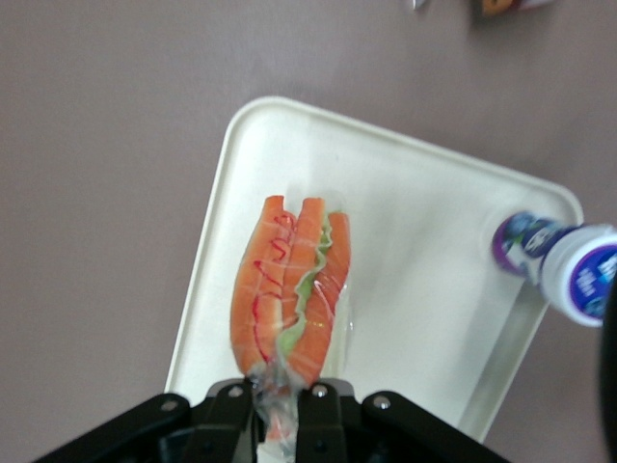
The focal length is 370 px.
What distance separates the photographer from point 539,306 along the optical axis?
0.285 meters

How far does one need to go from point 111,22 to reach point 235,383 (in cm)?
25.1

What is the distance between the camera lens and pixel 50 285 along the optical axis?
28.4 centimetres

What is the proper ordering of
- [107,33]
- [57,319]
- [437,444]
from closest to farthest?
[437,444] < [107,33] < [57,319]

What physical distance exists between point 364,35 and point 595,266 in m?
0.196

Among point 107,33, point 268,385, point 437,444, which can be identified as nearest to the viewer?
point 437,444

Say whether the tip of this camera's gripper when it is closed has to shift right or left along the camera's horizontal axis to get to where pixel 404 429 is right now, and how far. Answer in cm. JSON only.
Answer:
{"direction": "right", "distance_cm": 3.2}

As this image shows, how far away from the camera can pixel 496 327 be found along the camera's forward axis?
0.961 ft

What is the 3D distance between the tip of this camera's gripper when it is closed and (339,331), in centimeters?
12.6

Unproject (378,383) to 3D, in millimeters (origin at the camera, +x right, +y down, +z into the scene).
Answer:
(53, 123, 302)

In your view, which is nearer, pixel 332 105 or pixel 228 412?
pixel 228 412

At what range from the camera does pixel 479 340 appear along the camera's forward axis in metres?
0.295

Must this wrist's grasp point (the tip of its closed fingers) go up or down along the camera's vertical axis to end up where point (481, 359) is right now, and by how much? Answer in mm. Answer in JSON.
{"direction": "down", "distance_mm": 50}

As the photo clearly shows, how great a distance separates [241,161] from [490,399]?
27.8 cm

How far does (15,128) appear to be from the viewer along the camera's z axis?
0.848ft

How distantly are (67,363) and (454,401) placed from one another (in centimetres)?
31.9

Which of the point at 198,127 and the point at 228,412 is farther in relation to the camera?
the point at 198,127

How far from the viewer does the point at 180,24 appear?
244 mm

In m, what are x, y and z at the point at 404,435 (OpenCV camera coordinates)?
(0.023, 0.050, 0.091)

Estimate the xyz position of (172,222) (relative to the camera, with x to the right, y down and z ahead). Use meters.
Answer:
(-0.104, -0.007, 0.274)

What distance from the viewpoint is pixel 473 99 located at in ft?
0.841

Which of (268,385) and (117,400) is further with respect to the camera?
(117,400)

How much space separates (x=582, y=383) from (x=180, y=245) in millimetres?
347

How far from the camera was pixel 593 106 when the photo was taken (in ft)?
0.849

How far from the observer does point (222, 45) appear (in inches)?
9.75

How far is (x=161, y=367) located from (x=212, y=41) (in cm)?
24.9

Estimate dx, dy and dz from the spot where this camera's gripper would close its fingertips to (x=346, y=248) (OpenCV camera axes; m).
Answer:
(0.026, -0.046, 0.022)
